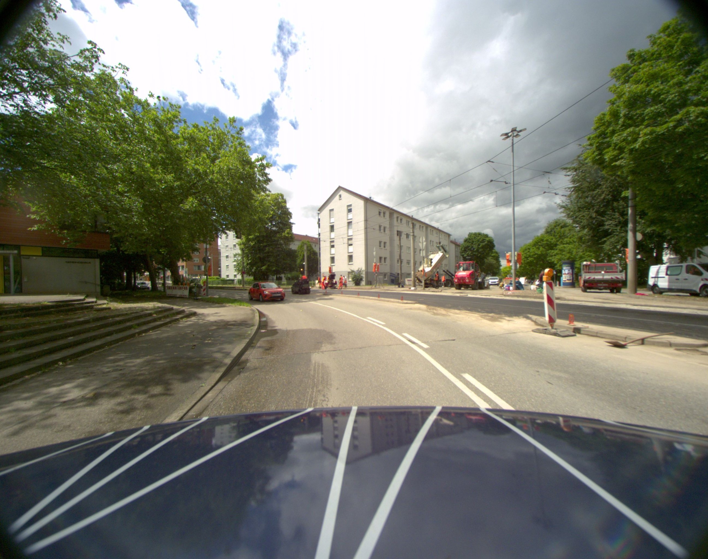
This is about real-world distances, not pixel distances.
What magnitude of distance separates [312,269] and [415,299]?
63.8 metres

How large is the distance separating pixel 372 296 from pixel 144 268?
1302 inches

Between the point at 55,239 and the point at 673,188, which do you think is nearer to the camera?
the point at 673,188

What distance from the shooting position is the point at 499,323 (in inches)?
318

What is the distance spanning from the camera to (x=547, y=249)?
2119 inches

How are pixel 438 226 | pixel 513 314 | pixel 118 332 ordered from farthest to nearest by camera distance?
1. pixel 438 226
2. pixel 513 314
3. pixel 118 332

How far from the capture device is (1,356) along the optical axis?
424cm

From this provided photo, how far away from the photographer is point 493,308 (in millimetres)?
11131

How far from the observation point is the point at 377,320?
9284 millimetres

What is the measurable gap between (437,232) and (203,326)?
64.6 metres

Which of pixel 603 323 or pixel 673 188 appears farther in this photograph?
pixel 673 188

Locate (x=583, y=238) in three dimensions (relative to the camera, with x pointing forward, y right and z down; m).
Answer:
(33.92, 31.07, -5.94)

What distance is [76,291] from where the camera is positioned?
1877cm

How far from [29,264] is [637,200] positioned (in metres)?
41.1

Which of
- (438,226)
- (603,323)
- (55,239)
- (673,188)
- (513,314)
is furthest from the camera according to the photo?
(438,226)

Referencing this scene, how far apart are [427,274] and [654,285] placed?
651 inches

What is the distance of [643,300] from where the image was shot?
12078 mm

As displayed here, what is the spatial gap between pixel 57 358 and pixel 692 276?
25363 millimetres

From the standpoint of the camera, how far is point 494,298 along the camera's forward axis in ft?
50.8

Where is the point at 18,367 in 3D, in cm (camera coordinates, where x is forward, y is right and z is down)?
(406, -551, 139)

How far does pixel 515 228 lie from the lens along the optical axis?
18.9 metres

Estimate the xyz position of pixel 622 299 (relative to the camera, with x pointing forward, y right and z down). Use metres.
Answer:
(13.25, 14.24, 0.89)

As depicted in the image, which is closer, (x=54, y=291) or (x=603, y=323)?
(x=603, y=323)
